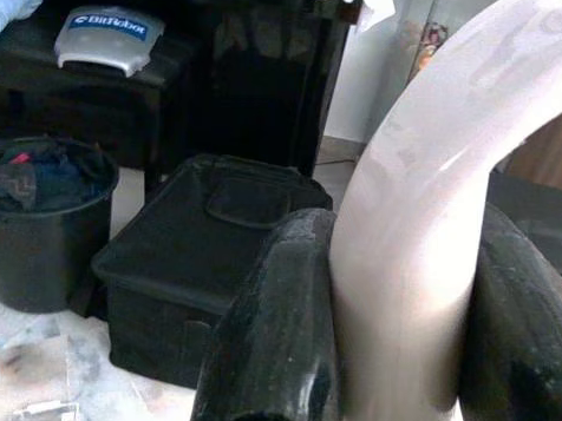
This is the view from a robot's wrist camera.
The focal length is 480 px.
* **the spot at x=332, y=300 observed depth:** 2.7 inches.
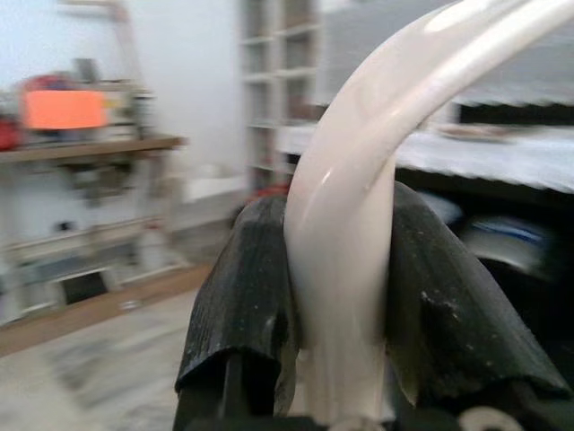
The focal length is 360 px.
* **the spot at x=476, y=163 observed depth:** 38.1 inches.
